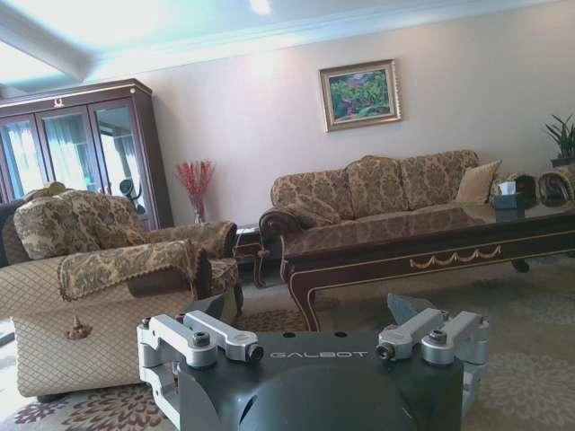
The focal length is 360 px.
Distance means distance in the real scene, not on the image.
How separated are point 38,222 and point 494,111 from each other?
4.069 meters

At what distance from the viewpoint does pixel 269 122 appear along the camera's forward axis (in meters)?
3.735

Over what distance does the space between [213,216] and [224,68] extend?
1.561m

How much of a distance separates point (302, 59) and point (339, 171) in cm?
124.2

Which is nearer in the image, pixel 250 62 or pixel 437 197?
pixel 437 197

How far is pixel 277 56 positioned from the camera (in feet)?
12.027

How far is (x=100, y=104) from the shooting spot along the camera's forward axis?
10.928ft

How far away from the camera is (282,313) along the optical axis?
2.377 metres

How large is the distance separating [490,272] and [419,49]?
2.418 meters

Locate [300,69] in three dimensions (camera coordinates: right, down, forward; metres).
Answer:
(0.120, -1.576, 3.677)

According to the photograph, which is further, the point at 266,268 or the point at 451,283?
the point at 266,268

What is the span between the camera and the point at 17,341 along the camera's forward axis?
1504 mm

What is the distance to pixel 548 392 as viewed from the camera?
3.926ft

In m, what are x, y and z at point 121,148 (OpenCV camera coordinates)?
(-1.627, -0.701, 3.424)

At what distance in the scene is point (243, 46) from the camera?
3.659m

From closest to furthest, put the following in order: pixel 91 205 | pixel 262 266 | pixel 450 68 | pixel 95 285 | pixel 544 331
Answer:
pixel 95 285 < pixel 544 331 < pixel 91 205 < pixel 262 266 < pixel 450 68

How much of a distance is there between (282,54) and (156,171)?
1769mm

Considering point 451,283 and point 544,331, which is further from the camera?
point 451,283

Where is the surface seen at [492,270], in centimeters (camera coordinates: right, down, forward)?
(146.3, 36.0, 252.6)

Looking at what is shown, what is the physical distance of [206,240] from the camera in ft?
7.582

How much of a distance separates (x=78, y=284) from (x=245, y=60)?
299.6cm

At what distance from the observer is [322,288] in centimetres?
176.6

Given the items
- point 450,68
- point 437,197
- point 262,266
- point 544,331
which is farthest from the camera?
point 450,68
